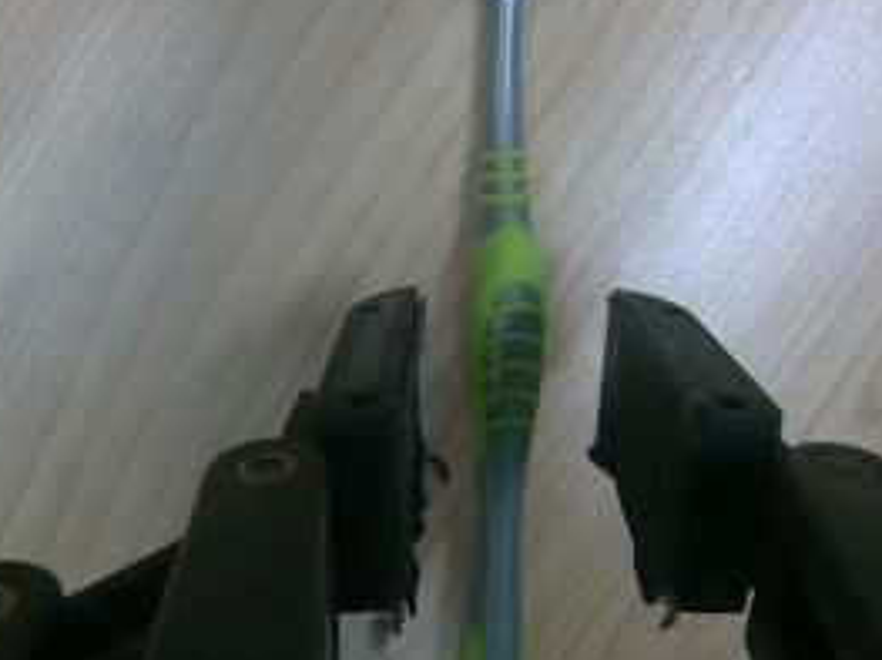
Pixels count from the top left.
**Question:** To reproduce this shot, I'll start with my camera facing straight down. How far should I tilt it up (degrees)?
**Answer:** 11

